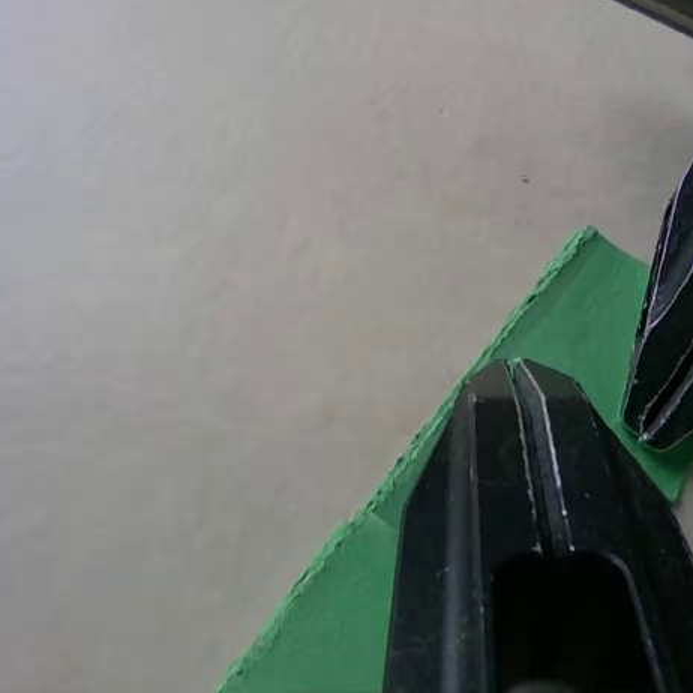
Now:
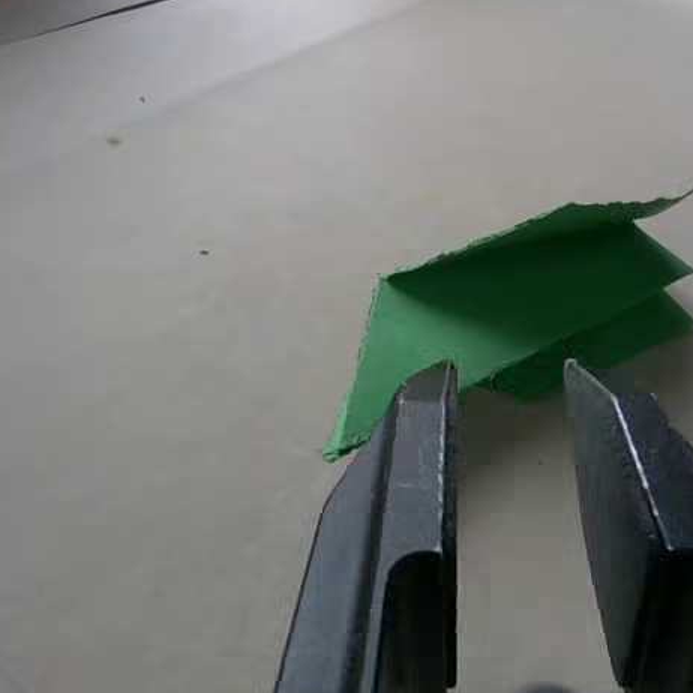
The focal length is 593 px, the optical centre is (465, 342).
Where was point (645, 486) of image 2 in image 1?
on the gripper
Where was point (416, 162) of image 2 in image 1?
[165, 198]
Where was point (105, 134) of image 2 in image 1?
out of view
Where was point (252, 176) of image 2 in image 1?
out of view
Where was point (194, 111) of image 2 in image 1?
out of view
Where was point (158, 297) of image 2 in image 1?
out of view
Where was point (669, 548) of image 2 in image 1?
on the gripper
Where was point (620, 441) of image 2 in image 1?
on the gripper
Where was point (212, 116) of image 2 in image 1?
out of view
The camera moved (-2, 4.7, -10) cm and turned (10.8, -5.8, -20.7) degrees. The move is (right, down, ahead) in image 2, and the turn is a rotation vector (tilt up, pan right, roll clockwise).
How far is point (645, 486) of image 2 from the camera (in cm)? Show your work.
Match in image 1: it moves with the camera, so can't triangulate
Estimated depth: about 6.6 cm
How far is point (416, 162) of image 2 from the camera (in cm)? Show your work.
Match in image 1: (165, 198)
Lens distortion: small
Corrected for the turn = (165, 198) rotated by (-10.8, 5.8, 20.7) degrees = (291, 236)
Parallax in x = 291 - 416 = -125 px
Pixels from centre = 291 - 465 = -174 px
Depth = (focal length * move right - pixels from centre * move ahead) / parallax = (593 * (-2) - (-174) * (-10)) / (-125) = (-1186 - 1740) / (-125) = -2926 / (-125) = 23.4 cm
